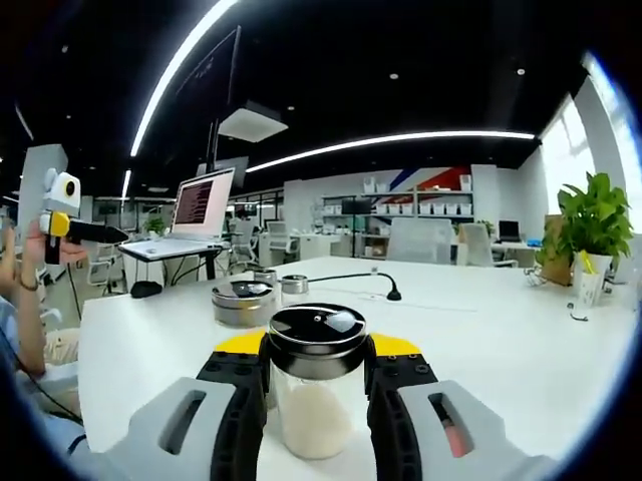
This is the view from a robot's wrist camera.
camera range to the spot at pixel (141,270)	648mm
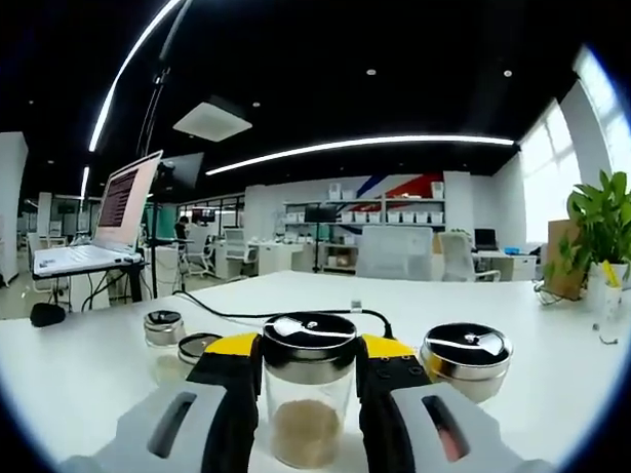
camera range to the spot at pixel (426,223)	4234mm
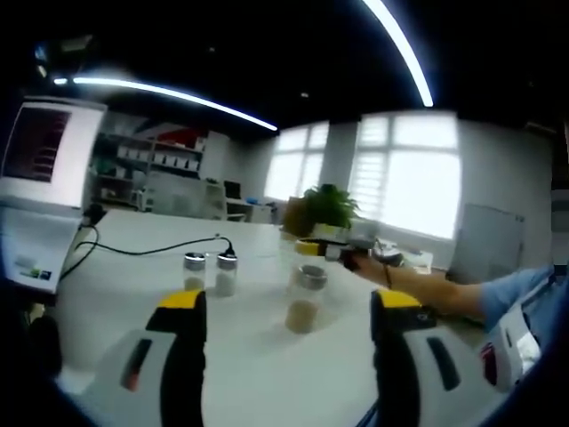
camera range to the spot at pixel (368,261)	406mm
